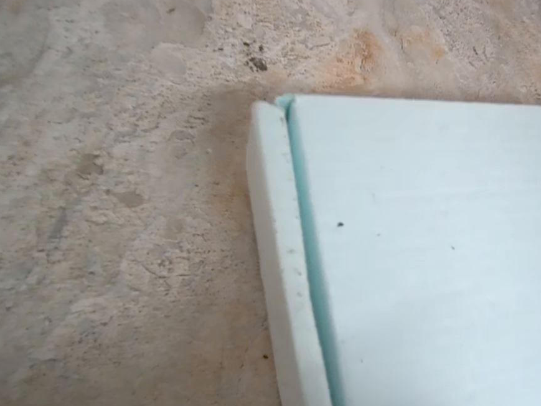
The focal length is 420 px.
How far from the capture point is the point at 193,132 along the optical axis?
0.14 meters

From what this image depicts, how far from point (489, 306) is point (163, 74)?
0.12 meters

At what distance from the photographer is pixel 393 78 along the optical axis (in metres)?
0.17

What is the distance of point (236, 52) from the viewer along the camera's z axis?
15.5 centimetres

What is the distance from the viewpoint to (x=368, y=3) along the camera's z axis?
0.571 ft

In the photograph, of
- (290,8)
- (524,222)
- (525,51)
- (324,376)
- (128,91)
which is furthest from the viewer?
(525,51)

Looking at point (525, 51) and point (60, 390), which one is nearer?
point (60, 390)

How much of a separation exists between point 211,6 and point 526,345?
144mm

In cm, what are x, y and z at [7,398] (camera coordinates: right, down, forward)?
(-6.1, 4.5, 11.6)

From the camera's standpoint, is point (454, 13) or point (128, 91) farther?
point (454, 13)

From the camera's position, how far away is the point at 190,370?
0.12m

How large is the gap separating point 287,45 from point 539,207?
10.3cm

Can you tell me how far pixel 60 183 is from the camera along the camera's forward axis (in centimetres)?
13.3

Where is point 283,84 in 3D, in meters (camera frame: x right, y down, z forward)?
(0.007, -0.038, 0.155)

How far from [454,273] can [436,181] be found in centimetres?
2.5

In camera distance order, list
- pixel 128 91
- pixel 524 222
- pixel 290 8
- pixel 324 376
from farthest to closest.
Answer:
pixel 290 8
pixel 128 91
pixel 524 222
pixel 324 376

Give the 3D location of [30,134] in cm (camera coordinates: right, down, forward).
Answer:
(-6.1, -1.6, 13.5)

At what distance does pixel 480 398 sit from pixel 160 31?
5.55 inches

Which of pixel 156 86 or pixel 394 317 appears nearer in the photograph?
pixel 394 317

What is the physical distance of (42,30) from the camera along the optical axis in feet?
0.47

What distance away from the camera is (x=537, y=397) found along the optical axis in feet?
0.31

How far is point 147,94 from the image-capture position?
0.475 feet
